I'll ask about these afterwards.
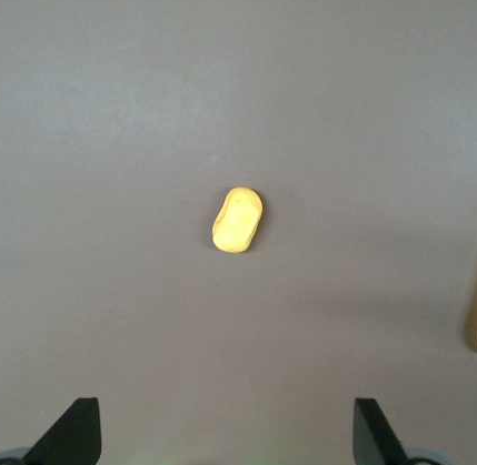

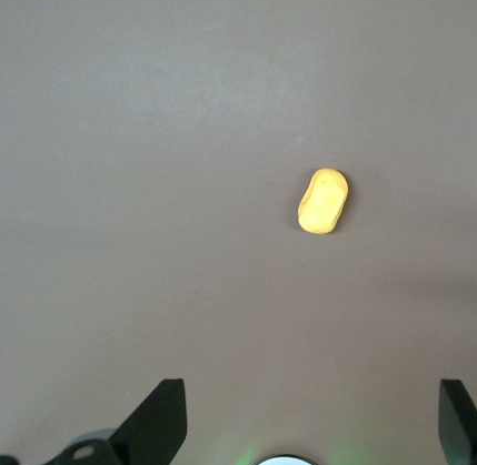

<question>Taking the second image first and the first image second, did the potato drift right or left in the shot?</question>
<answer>left</answer>
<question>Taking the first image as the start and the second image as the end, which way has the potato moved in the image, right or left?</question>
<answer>right</answer>
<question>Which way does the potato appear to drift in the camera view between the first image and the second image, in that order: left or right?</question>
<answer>right</answer>
